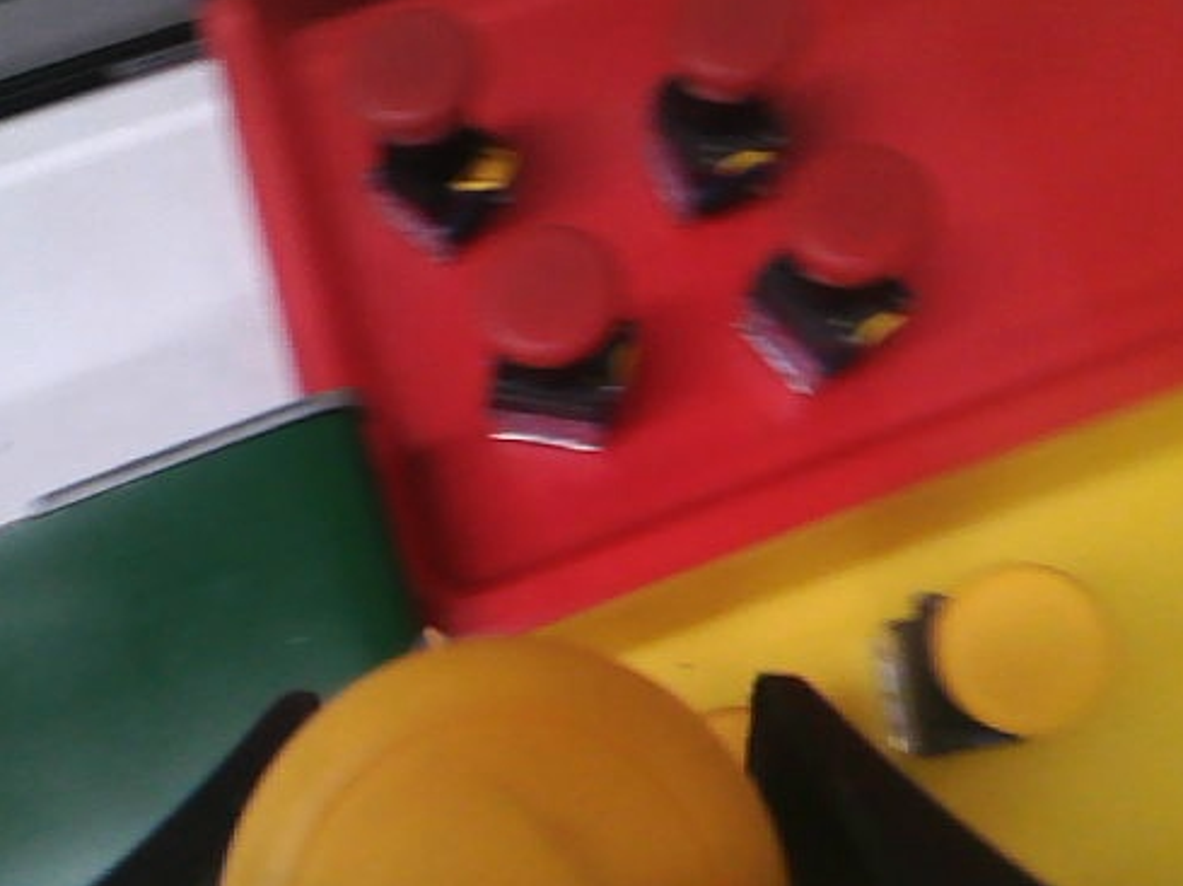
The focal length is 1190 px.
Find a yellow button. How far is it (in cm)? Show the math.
Location: (1022, 638)
Endpoints: (962, 709), (1083, 587)
Apparent size = sqrt((1083 - 962)^2 + (709 - 587)^2) = 172 px
Actual size ≈ 3.9 cm
Depth = focal length * actual size / apparent size = 1190 * 3.9 / 172 = 27.0 cm
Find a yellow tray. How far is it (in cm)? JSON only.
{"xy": [1160, 814], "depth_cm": 31.9}
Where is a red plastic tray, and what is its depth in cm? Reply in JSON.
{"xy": [1092, 66], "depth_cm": 39.1}
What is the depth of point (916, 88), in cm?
39.3
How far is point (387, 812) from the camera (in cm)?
7.5
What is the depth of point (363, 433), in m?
0.30
